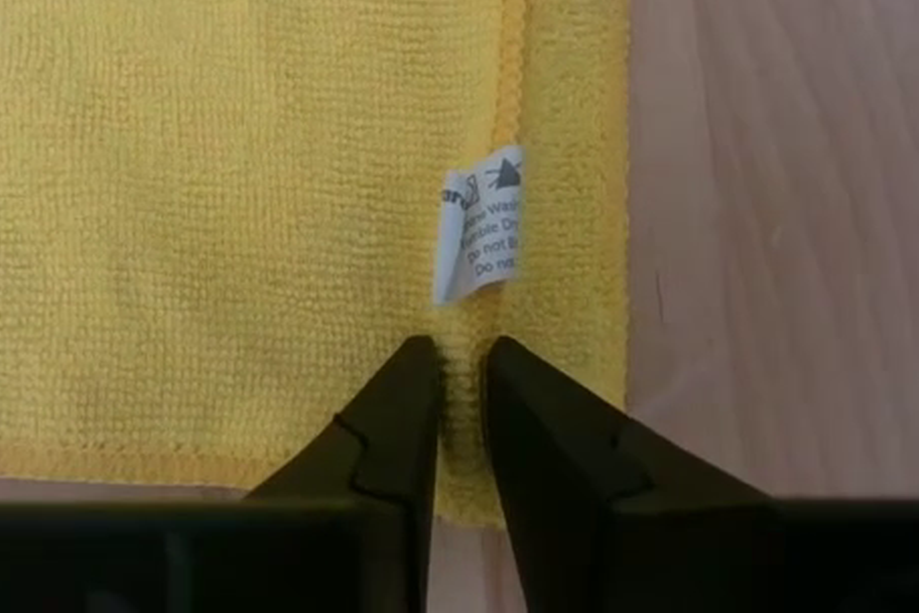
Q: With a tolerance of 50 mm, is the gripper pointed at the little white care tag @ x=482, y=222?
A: yes
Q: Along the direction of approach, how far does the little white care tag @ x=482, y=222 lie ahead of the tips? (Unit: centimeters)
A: 1.1 cm
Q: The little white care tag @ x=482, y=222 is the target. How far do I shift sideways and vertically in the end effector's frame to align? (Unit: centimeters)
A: right by 0.4 cm, up by 2.2 cm
